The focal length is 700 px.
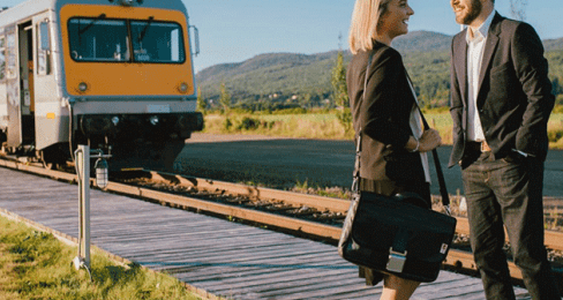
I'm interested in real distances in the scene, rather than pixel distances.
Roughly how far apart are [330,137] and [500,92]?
28069mm

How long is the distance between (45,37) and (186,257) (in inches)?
291

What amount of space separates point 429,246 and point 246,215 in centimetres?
584

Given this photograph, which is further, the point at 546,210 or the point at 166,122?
the point at 166,122

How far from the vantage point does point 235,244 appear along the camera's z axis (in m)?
6.65

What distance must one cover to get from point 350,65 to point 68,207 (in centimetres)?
703

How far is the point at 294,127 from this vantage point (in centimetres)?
3668

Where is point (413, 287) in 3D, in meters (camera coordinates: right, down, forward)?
(0.57, 0.59, 3.01)

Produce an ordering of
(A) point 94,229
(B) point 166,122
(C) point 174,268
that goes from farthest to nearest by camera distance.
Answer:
(B) point 166,122 > (A) point 94,229 > (C) point 174,268

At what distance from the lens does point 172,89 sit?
12.8 metres

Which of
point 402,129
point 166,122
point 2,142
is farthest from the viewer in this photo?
point 2,142

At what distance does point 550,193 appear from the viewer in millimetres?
11441

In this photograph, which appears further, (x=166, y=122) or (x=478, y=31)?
(x=166, y=122)

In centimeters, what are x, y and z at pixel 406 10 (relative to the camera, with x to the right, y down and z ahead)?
(54, -59, 299)

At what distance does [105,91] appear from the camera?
12067mm

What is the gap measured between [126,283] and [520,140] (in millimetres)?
3572

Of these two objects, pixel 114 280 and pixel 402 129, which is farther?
pixel 114 280

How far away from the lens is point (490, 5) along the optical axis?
336cm

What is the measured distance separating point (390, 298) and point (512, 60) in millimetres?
1212

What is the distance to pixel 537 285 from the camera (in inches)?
126

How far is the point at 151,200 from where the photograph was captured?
11079mm

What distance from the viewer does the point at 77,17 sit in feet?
39.4

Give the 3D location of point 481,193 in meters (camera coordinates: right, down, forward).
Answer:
(0.98, 0.21, 3.43)
